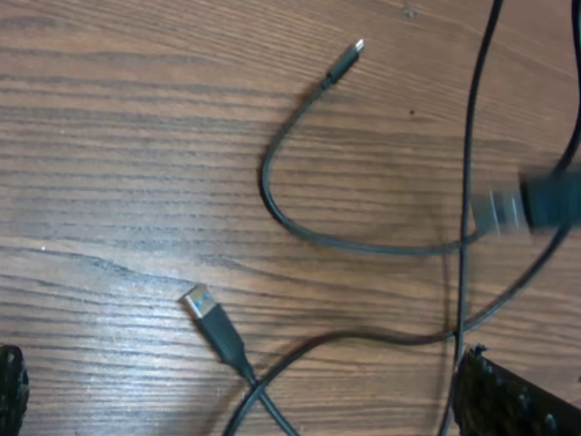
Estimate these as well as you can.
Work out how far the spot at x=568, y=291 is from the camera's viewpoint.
I'd estimate 0.347 m.
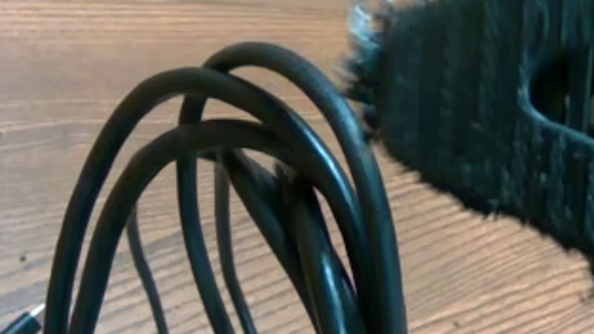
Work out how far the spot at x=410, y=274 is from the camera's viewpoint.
I'd estimate 0.455 m.
